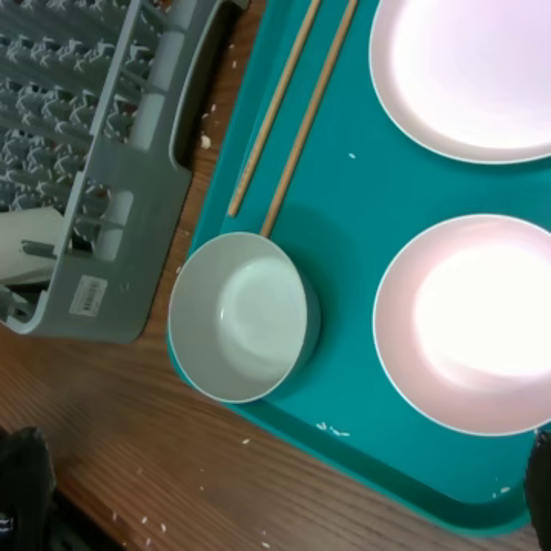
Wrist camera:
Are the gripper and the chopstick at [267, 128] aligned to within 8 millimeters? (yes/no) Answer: No
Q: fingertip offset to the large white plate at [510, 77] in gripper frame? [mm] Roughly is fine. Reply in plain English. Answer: Should be 142 millimeters to the right, 54 millimeters up and 271 millimeters forward.
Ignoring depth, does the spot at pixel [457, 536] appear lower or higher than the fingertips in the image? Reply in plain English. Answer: The spot at pixel [457, 536] is lower in the image.
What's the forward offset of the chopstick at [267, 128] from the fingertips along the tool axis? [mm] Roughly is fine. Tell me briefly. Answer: The chopstick at [267, 128]: 351 millimeters.
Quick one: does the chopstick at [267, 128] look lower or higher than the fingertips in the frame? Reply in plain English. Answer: In the frame, the chopstick at [267, 128] appears higher than the fingertips.
